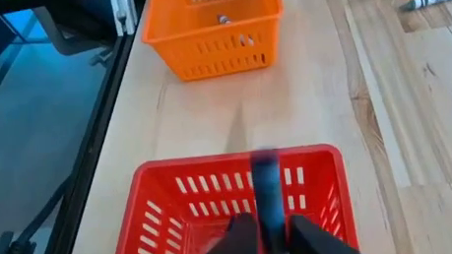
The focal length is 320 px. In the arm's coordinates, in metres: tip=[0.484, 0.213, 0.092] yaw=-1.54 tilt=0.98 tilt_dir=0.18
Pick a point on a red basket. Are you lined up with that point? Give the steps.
Red basket: pixel (162, 206)
Going straight down, the gripper lands at: (277, 226)
Error right in the picture: about -0.075 m
Error up in the picture: about 0.046 m
Picture right, in the arm's axes = (cos(yaw), sin(yaw)) = (cos(-1.54), sin(-1.54)) = (0.031, -1.000)
Picture up, in the arm's axes = (-sin(yaw), cos(yaw)) = (1.000, 0.031)
Move = error right * picture right + error up * picture up = -0.075 * (0.031, -1.000) + 0.046 * (1.000, 0.031) = (0.044, 0.076) m
Goal = tip + move = (0.484, 0.213) + (0.044, 0.076) = (0.528, 0.289) m
Length of the move = sqrt(0.044^2 + 0.076^2) = 0.088 m
Lined up (within 0.02 m)? 0.088 >= 0.02, so no
